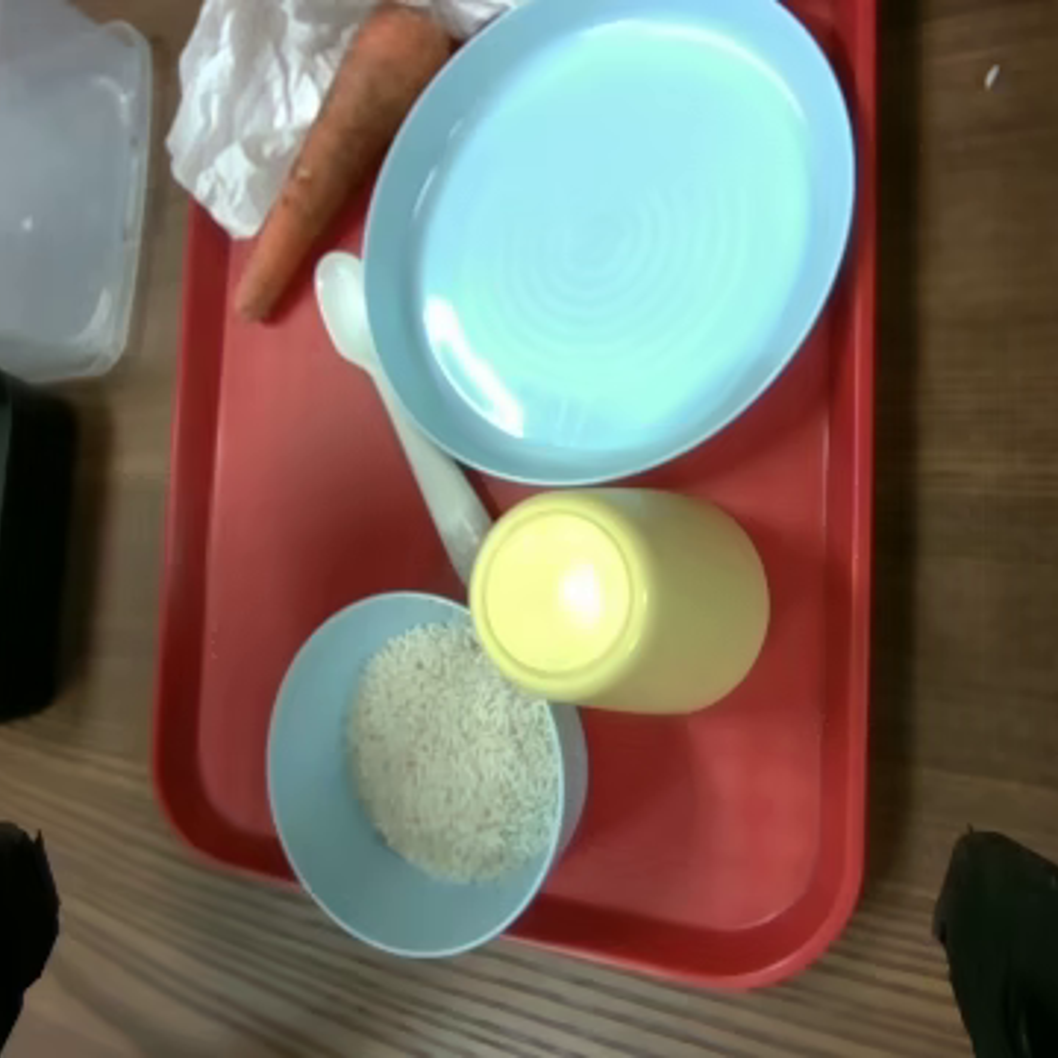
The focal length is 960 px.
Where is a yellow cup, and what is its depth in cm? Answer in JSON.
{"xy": [621, 583], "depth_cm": 24.4}
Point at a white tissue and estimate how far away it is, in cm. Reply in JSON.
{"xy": [260, 57], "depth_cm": 41.3}
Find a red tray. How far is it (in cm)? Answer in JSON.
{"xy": [697, 894], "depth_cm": 31.1}
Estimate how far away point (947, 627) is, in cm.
28.4
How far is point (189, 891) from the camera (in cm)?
42.8
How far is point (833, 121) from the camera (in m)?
0.296
